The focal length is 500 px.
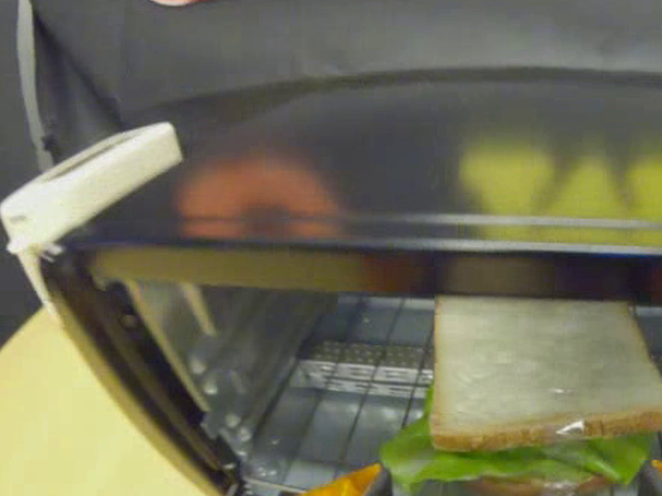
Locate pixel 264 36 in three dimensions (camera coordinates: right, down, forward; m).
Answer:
(-0.103, -0.287, 0.547)

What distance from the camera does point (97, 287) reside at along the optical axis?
16.9cm

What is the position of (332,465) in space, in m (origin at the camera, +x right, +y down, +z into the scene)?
(-0.006, 0.120, 0.223)

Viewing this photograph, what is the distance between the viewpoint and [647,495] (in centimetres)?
10.2

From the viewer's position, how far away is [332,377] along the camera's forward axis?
0.277m

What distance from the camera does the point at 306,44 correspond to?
0.533m

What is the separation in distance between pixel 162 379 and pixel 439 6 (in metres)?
0.473

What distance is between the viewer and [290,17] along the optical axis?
1.718 ft

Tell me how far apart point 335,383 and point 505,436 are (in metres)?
0.119

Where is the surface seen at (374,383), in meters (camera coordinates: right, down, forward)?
(0.022, 0.086, 0.267)

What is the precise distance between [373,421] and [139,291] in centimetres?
14.2

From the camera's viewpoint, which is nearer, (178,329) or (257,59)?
(178,329)

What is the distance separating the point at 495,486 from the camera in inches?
7.55

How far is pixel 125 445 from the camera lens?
0.326 meters

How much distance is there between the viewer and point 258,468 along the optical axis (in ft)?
0.751

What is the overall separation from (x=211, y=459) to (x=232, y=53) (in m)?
0.532

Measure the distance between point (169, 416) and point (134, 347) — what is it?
41 millimetres

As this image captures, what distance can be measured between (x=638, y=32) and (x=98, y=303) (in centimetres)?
54.5

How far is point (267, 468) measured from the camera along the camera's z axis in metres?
0.228
